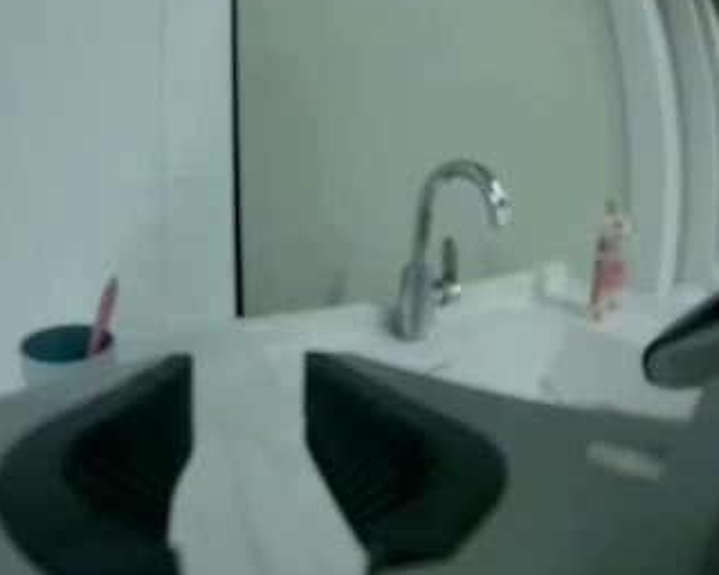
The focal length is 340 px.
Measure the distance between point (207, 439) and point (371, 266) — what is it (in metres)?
0.471

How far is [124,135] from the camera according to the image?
1.029ft

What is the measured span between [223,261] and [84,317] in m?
0.202

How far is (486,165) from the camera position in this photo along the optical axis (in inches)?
31.99

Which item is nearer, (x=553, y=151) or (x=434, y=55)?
(x=434, y=55)

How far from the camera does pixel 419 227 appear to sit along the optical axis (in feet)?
1.596

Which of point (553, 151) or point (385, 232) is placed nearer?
point (385, 232)

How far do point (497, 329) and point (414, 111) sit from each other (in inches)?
17.81

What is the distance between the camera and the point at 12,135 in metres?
0.240

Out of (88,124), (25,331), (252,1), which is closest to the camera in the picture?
(88,124)

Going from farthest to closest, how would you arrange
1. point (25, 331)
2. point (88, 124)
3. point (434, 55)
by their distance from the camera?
point (434, 55) > point (25, 331) > point (88, 124)

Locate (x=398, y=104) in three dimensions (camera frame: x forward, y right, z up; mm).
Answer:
(653, 99, 368)

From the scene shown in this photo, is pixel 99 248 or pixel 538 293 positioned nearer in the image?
pixel 99 248

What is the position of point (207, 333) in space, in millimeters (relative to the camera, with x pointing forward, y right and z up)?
(414, -188, -67)

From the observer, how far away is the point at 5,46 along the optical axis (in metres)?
0.194

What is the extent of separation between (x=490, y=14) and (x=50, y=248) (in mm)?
1103

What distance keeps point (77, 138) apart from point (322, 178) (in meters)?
0.424

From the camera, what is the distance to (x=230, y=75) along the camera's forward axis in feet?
1.162

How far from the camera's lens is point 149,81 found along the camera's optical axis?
307mm

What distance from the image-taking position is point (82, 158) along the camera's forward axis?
0.295m

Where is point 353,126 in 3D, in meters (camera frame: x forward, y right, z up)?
(0.615, 0.002, 0.305)

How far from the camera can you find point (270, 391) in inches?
15.62

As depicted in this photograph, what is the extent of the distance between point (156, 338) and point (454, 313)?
0.483 meters
